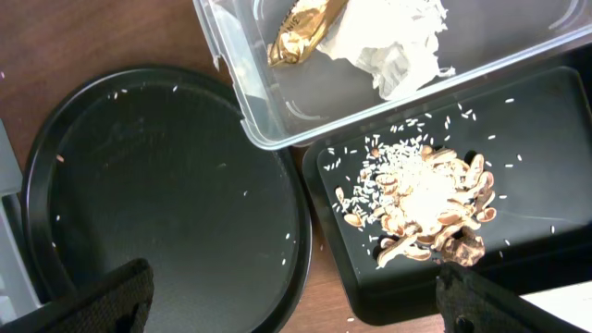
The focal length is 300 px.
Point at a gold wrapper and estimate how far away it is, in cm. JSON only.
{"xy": [313, 14], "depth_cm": 27.9}
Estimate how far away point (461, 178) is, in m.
0.29
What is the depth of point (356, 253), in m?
0.32
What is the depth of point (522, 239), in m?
0.29
